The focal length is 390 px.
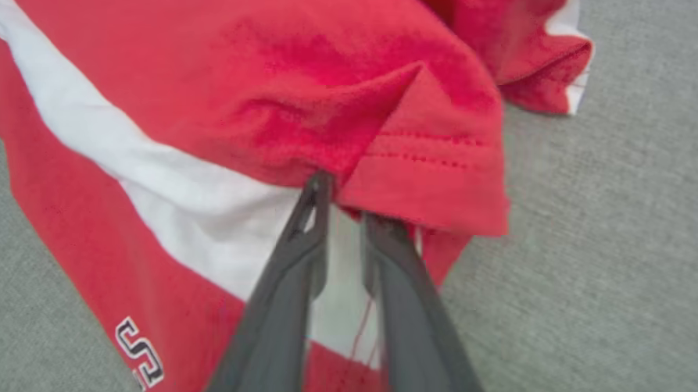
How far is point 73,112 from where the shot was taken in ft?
0.42

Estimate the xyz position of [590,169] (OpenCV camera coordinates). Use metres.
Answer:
(0.085, -0.009, 0.133)

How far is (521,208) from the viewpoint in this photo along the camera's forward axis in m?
0.13

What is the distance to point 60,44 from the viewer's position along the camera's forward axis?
14.1 centimetres

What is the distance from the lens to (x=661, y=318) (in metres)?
0.11

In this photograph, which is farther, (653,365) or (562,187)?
(562,187)

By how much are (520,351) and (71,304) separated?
0.15m

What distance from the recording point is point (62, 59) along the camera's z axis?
13.8cm

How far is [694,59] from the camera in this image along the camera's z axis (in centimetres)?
14.9

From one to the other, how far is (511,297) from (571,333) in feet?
0.06

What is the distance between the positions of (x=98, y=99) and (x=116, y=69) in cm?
1.2

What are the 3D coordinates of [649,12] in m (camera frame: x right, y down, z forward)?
(0.136, -0.083, 0.163)

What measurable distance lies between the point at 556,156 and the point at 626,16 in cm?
8.7

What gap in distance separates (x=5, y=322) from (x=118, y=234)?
6.3cm

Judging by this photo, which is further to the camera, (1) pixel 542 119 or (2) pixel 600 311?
(1) pixel 542 119

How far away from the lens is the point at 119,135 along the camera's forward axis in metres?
0.12

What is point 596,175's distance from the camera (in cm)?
13.2

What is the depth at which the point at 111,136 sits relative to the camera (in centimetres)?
12.1

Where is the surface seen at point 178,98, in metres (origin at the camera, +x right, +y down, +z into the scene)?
(-0.054, -0.031, 0.118)

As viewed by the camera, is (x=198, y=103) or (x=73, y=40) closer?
(x=198, y=103)

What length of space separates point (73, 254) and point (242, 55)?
0.326 ft
